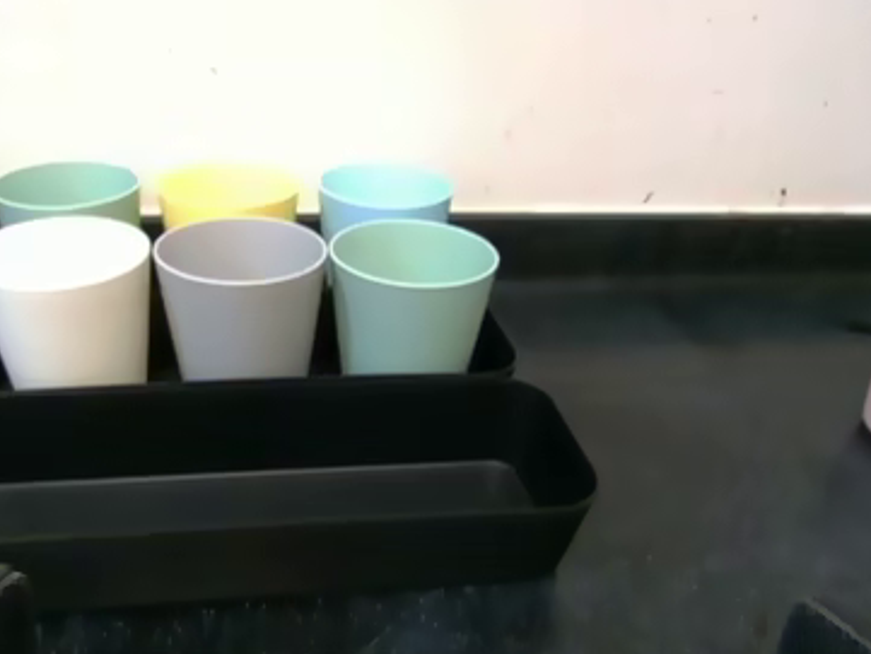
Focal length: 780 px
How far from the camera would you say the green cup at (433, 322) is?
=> 0.352 metres
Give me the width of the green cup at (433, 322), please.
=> 0.069 metres
